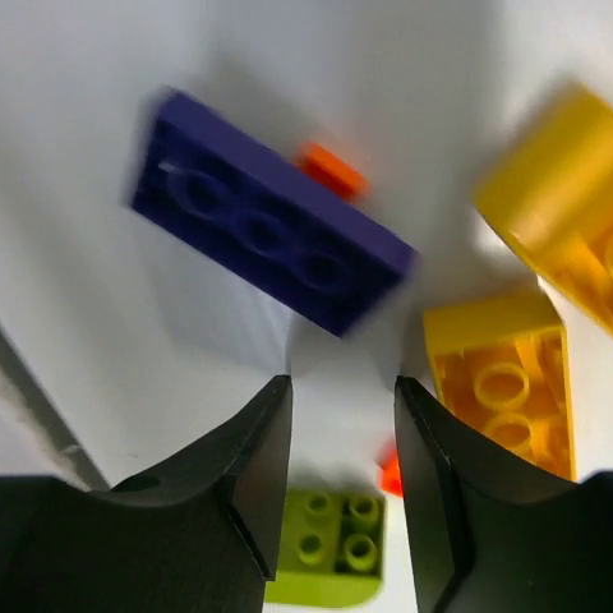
(1) If x runs from the photo's left edge rightward, is the purple brick located at (216,188)'s x minus the small red-orange plastic brick located at (318,162)'s x positive?
Solution: no
(2) Which arrow key, left or right, moves a cursor on this image from the purple brick located at (216,188) toward the larger green brick located at (330,567)?
Solution: right
